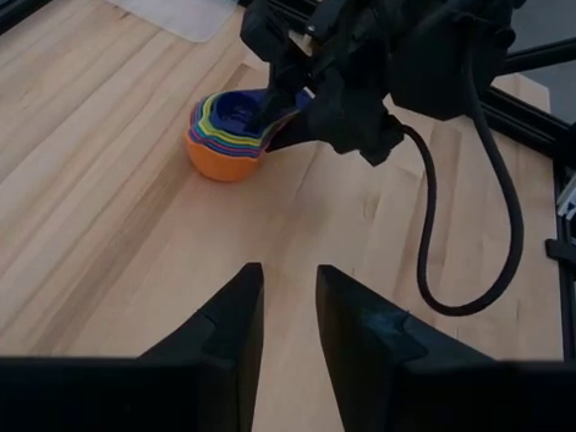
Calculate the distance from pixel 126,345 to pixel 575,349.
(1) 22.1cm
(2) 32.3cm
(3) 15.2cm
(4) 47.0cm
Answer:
4
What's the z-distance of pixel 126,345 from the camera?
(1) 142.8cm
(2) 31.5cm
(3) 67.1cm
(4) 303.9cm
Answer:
2
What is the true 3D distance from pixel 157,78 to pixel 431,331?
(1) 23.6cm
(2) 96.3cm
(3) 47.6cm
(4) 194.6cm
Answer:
3
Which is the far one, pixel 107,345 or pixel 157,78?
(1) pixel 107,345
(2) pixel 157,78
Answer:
2
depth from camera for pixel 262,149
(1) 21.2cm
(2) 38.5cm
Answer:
2
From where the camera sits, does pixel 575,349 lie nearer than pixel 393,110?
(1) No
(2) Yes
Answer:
2
